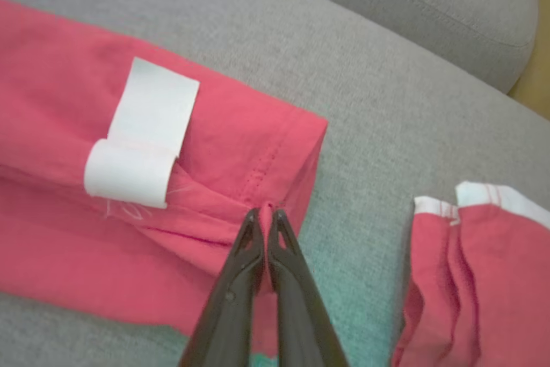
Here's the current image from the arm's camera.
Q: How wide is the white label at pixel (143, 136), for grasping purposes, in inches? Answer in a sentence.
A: From the image, the width of the white label at pixel (143, 136) is estimated at 1.1 in.
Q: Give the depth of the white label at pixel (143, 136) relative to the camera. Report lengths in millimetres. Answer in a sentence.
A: The white label at pixel (143, 136) is at a depth of 101 mm.
